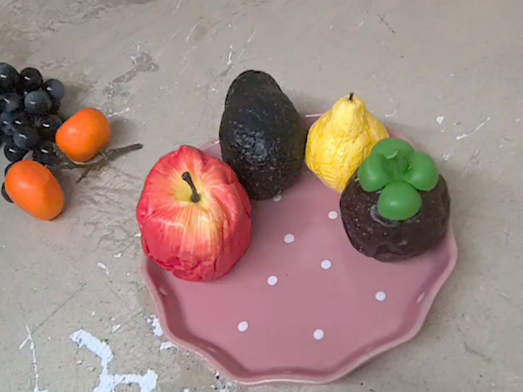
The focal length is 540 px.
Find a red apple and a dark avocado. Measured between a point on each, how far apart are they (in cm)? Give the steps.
Red apple: at (194, 204), depth ≈ 30.1 cm
Dark avocado: at (263, 131), depth ≈ 33.9 cm
Difference across the image ≈ 5.9 cm
Depth difference = 33.9 − 30.1 = 3.8 cm
Distance = √(difference across the image² + depth difference²) = √(5.9² + 3.8²) = 7.0 cm
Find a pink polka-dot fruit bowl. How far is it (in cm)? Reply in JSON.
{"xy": [311, 308], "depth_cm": 32.6}
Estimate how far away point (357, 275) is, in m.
0.333
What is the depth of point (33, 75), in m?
0.444
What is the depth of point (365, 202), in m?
0.301
